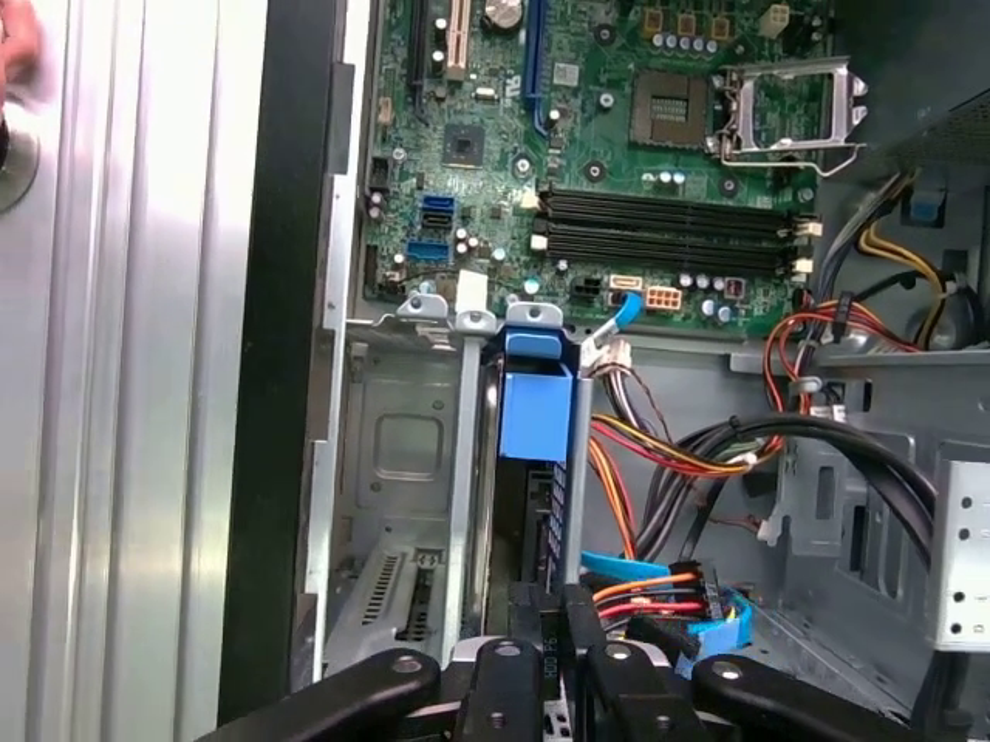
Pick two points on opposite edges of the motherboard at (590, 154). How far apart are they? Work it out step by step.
Actual span ≈ 24.6 cm
Edge pixels: (372, 140), (812, 169)
Apparent span = √((812 − 372)² + (169 − 140)²) = 441 px
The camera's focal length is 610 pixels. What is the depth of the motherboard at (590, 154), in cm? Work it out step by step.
Distance from the camera = focal length × actual span / apparent span = 610 × 24.6 / 441 = 34.0 cm
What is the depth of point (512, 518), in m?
0.199
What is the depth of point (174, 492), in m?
0.346
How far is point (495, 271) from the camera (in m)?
0.336
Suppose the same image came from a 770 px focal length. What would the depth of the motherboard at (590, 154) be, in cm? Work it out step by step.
Distance from the camera = focal length × actual span / apparent span = 770 × 24.6 / 441 = 43.0 cm
